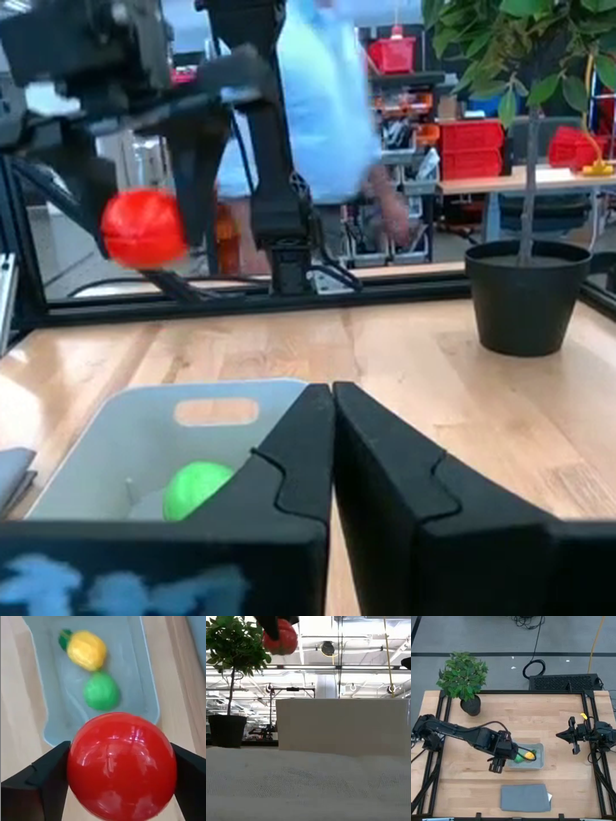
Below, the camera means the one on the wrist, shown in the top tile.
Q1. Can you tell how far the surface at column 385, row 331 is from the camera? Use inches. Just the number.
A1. 26.1

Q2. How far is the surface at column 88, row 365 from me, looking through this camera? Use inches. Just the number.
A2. 24.0

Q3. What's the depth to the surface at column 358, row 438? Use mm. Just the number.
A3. 81

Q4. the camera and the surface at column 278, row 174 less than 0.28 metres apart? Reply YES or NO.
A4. NO

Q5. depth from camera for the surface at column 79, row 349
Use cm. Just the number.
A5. 65.5

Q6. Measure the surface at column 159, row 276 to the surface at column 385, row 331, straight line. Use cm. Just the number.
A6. 30.6

